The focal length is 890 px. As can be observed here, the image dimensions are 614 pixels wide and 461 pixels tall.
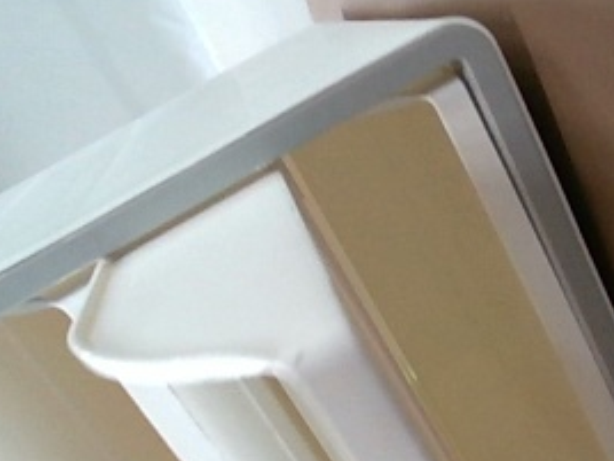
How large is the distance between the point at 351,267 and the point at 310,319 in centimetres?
12.4

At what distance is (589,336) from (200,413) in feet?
0.459

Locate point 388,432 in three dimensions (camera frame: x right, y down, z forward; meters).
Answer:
(0.017, 0.042, 0.181)

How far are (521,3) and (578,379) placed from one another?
141 mm

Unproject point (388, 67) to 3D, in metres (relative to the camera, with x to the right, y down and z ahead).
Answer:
(0.026, -0.051, 0.283)

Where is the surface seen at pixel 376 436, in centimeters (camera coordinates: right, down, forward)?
(1.4, 4.3, 18.2)

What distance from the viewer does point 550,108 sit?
0.288 m

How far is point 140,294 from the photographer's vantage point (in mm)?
247

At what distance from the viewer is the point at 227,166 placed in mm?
281

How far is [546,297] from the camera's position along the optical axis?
31.1 centimetres

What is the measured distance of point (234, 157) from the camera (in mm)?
281

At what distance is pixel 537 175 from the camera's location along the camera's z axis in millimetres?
294

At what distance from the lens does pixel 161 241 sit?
281 mm

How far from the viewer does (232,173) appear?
11.09 inches

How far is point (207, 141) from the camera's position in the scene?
30.9cm

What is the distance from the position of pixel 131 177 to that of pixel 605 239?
0.166 meters

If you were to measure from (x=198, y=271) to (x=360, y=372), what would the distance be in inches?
3.07
